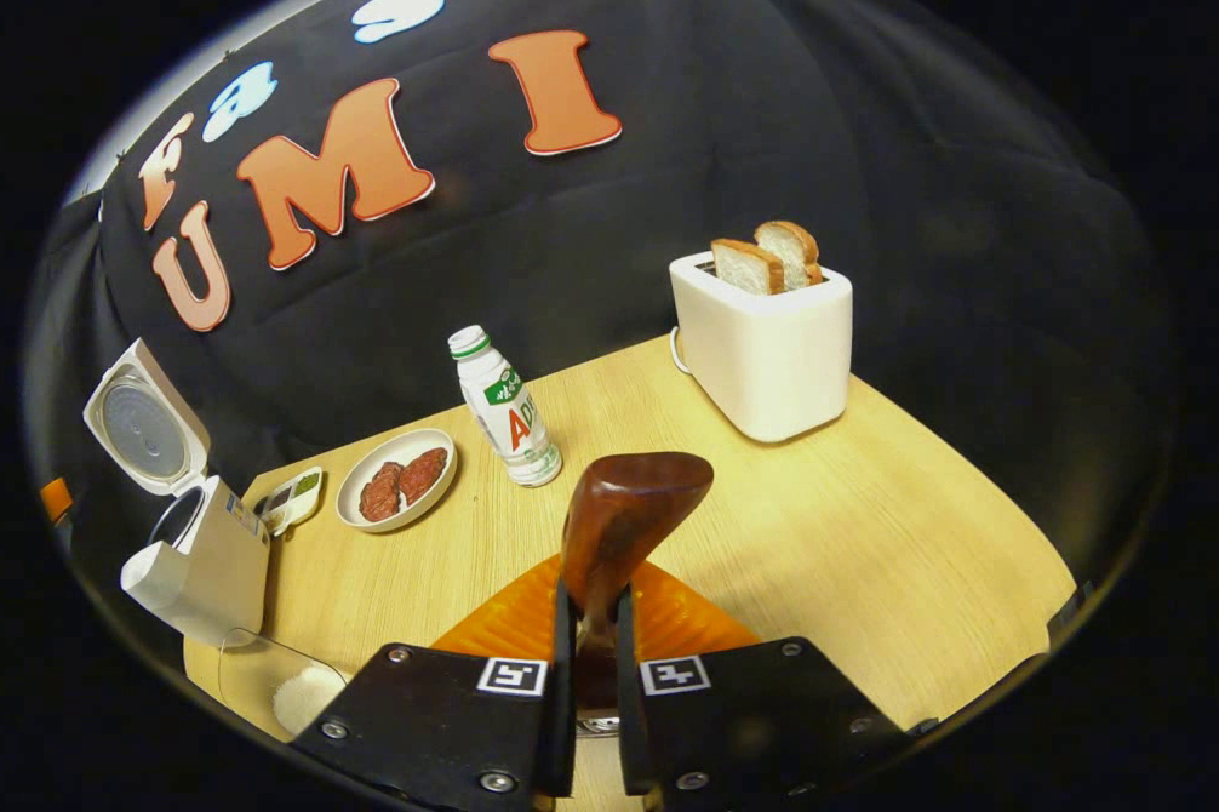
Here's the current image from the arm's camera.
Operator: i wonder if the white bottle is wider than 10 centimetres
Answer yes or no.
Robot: No.
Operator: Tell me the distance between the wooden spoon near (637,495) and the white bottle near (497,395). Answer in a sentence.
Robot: The straight-line distance between the wooden spoon near (637,495) and the white bottle near (497,395) is 29.3 centimetres.
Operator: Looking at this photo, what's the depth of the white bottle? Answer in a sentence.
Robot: Along the camera's viewing axis, the white bottle is 35.5 centimetres out.
